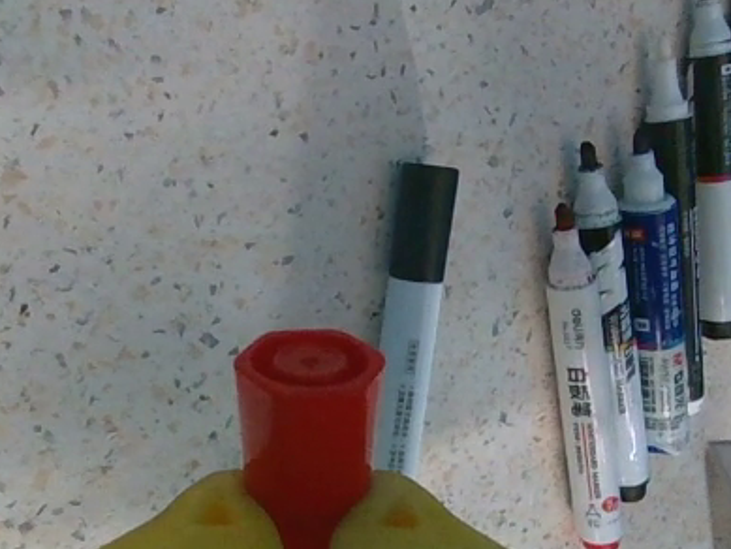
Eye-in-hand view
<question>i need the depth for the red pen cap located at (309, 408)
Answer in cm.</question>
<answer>approximately 8 centimeters</answer>
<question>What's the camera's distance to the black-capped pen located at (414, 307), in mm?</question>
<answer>approximately 196 millimeters</answer>
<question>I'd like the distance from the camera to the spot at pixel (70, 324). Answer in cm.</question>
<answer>approximately 16 centimeters</answer>
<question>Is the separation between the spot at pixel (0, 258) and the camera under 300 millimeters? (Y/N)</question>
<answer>Y</answer>
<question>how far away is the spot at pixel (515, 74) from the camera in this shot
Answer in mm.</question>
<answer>approximately 220 millimeters</answer>
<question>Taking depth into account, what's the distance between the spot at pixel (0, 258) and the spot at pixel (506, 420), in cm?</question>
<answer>approximately 17 centimeters</answer>
